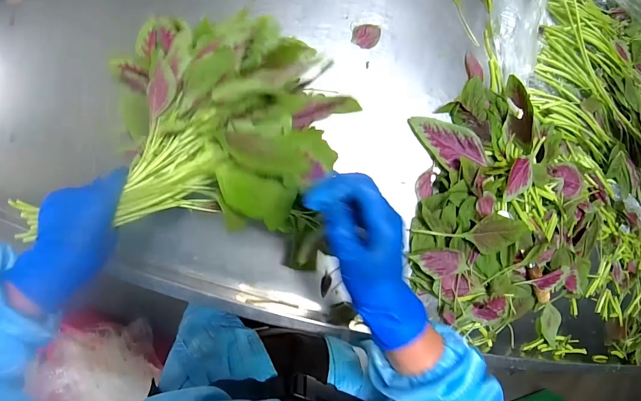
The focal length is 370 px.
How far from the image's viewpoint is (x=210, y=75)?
1.216 ft

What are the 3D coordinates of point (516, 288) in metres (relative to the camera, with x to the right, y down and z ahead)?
(0.349, 0.145, 0.565)

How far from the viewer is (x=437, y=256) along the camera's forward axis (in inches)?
20.65

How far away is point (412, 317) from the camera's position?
32.7 cm

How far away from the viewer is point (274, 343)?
0.430 metres

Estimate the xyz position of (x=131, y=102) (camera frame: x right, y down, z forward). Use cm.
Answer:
(-26.5, -14.4, 46.6)

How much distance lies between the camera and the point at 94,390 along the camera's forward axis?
0.840 m

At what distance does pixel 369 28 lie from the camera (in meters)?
0.542

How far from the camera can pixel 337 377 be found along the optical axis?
39.3 centimetres

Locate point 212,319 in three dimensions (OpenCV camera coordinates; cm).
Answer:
(-16.0, 18.4, 53.0)

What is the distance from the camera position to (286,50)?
0.412 m

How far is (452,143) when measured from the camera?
0.544 meters

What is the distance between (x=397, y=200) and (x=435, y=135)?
0.114m
